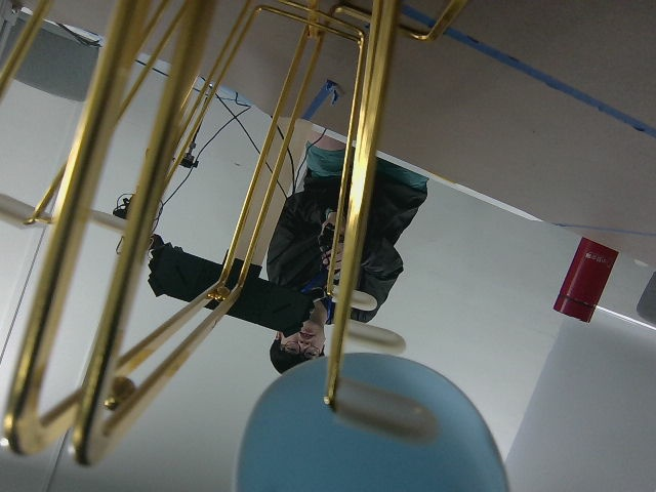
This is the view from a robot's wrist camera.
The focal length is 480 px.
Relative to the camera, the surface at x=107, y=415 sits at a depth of 10 centimeters.
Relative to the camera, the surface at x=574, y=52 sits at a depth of 23 centimeters.
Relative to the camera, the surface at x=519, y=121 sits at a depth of 35 centimeters.
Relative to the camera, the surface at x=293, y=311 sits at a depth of 128 centimeters.
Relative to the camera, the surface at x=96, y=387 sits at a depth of 8 centimeters.
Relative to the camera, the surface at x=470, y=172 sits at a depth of 57 centimeters.
